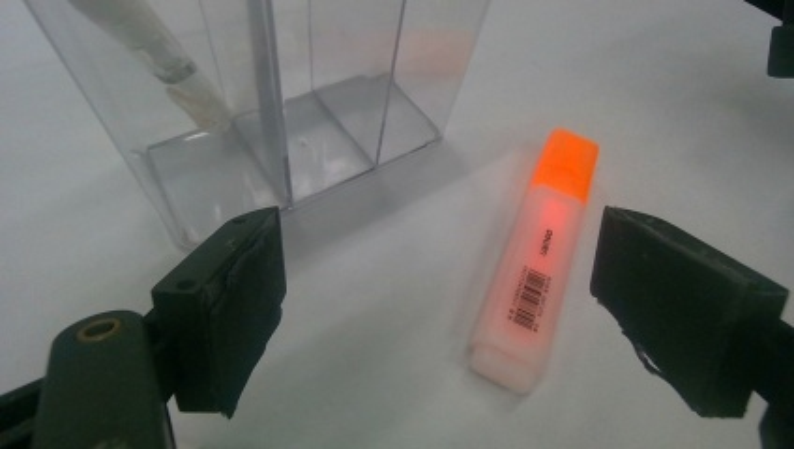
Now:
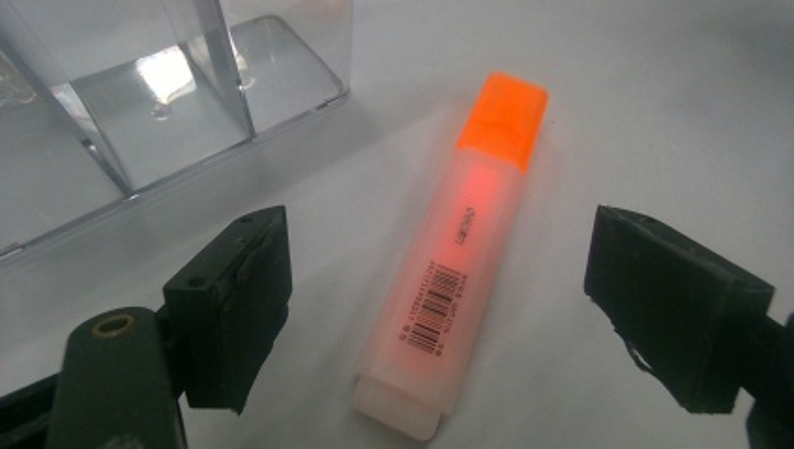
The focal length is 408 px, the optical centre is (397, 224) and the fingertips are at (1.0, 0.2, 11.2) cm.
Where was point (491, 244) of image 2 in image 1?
[565, 256]
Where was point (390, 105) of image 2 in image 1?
[473, 148]
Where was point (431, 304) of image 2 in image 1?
[527, 295]
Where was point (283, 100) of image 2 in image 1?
[394, 140]
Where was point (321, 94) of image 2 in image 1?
[422, 137]
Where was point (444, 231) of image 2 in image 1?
[531, 245]
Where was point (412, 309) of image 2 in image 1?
[514, 298]
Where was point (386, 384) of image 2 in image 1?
[500, 349]
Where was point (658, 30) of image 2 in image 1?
[678, 98]
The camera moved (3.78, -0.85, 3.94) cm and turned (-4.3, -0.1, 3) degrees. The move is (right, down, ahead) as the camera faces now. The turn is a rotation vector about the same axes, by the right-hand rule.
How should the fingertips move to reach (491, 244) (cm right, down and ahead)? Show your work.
In image 1: (565, 256)
Lens distortion: small
Corrected for the turn = (565, 256) rotated by (4.3, 0.1, -3) degrees = (566, 217)
Parallax in x = 566 - 491 = 75 px
Pixels from centre = 566 - 397 = 169 px
Depth = (focal length * move right - pixels from centre * move ahead) / parallax = (408 * 3.78 - 169 * 3.94) / 75 = (1542.24 - 665.86) / 75 = 876.38 / 75 = 11.7 cm
Right of the camera = (x - centre x) * depth / focal length = (491 - 397) * 11.7 / 408 = 2.7 cm
Down from the camera = (y - centre y) * depth / focal length = (244 - 224) * 11.7 / 408 = 0.6 cm
Offset = (right, down, depth) - fingertips = (2.7, 0.6, 11.7) - (1.0, 0.2, 11.2) = (1.7, 0.4, 0.5) cm
Is that point where the fingertips would close? yes
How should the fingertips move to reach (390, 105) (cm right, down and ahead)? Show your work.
In image 1: (473, 148)
Lens distortion: small
Corrected for the turn = (473, 148) rotated by (4.3, 0.1, -3) degrees = (470, 112)
Parallax in x = 470 - 390 = 80 px
Pixels from centre = 470 - 397 = 73 px
Depth = (focal length * move right - pixels from centre * move ahead) / parallax = (408 * 3.78 - 73 * 3.94) / 80 = (1542.24 - 287.62) / 80 = 1254.62 / 80 = 15.7 cm
Right of the camera = (x - centre x) * depth / focal length = (390 - 397) * 15.7 / 408 = -0.3 cm
Down from the camera = (y - centre y) * depth / focal length = (105 - 224) * 15.7 / 408 = -4.6 cm
Offset = (right, down, depth) - fingertips = (-0.3, -4.6, 15.7) - (1.0, 0.2, 11.2) = (-1.3, -4.8, 4.5) cm
Is that point where the fingertips would close? no
